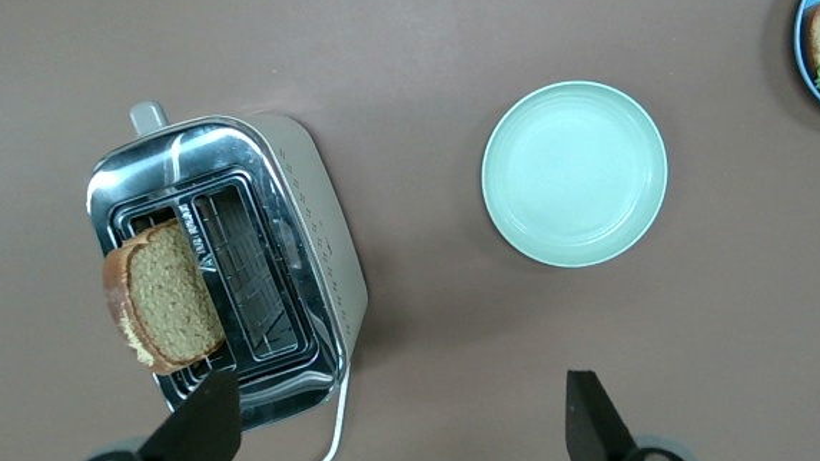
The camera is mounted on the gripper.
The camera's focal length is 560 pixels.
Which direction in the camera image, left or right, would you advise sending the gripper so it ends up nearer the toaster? left
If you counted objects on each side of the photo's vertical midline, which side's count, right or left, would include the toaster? left
